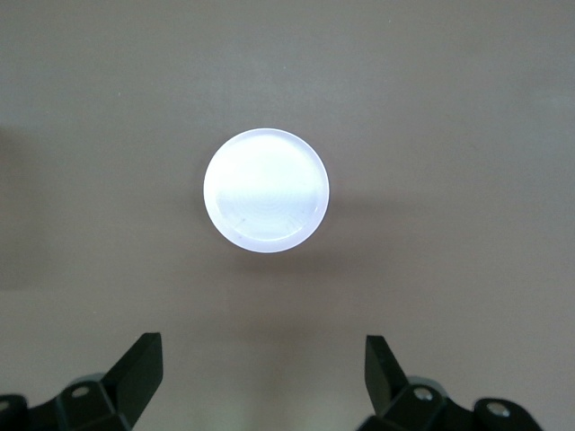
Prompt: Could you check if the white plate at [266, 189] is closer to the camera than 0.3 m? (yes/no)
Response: no

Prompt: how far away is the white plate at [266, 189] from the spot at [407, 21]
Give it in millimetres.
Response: roughly 307 mm

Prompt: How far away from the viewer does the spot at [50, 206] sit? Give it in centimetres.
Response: roughly 52.5 cm

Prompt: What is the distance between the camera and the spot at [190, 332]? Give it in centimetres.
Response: roughly 56.9 cm

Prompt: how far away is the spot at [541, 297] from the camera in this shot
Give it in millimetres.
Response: roughly 565 mm

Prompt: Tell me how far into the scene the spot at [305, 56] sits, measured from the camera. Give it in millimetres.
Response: roughly 488 mm

